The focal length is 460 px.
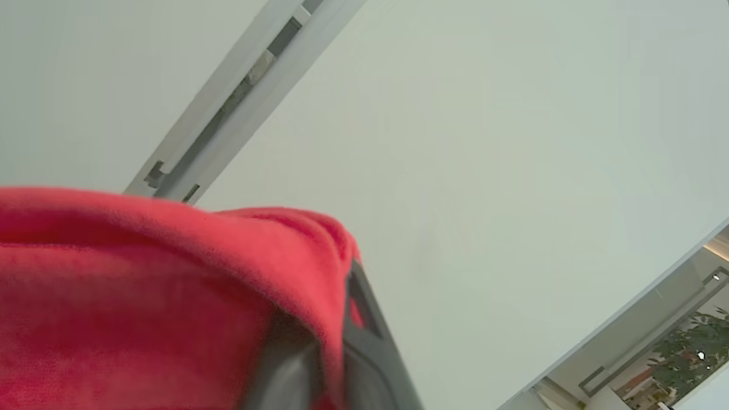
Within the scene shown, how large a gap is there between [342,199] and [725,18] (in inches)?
25.79

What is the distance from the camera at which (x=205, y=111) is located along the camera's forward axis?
56.3cm

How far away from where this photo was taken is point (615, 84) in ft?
2.509

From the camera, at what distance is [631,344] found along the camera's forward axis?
4323mm

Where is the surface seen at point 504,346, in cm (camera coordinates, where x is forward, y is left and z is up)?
(104.4, -31.4, -32.0)

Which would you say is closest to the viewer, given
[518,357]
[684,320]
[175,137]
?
[175,137]

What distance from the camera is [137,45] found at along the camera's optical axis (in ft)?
1.621

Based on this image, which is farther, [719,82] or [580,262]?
[580,262]

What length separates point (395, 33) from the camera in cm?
59.8

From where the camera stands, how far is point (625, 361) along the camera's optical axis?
14.296 feet

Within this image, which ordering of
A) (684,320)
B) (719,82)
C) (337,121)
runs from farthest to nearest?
(684,320), (719,82), (337,121)

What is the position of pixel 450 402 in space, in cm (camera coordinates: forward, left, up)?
(108.8, -20.6, -47.3)

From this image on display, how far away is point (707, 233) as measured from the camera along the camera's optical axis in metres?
1.084

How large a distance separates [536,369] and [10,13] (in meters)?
1.221

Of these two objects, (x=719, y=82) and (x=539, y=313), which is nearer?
(x=719, y=82)

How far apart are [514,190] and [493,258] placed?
14.3cm

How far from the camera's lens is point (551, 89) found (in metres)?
0.721

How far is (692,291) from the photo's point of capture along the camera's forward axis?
4.232 m

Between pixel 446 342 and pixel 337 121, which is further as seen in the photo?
pixel 446 342

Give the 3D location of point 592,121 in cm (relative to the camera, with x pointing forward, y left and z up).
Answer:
(78.7, -36.9, 13.4)

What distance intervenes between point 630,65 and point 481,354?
633 millimetres

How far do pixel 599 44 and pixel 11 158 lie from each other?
2.660ft

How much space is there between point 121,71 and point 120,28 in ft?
0.157
